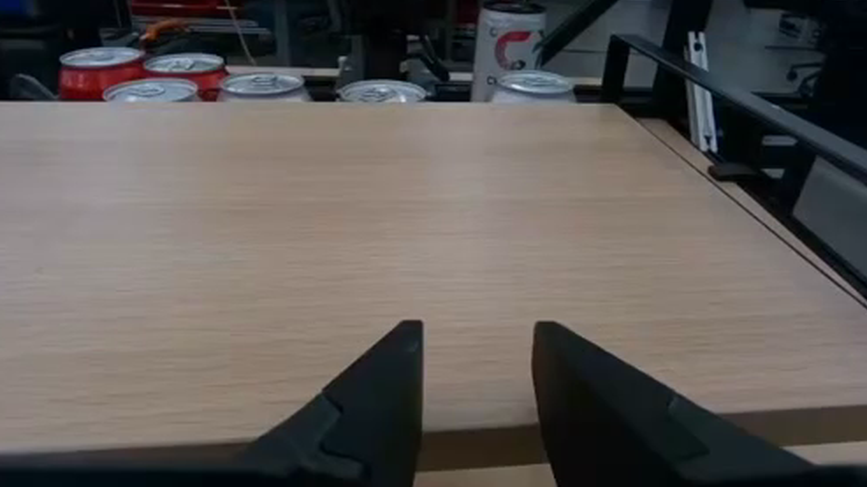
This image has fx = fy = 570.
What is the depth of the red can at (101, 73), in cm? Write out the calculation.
Physical size ≈ 5.7 cm
Edge pixels: (60, 73), (145, 73)
Apparent size = 145 − 60 = 85 px
Depth = focal length × physical size / apparent size = 570 × 5.7 / 85 = 38.2 cm
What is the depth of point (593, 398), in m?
0.076
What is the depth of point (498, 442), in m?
0.110
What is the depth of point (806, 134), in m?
0.153
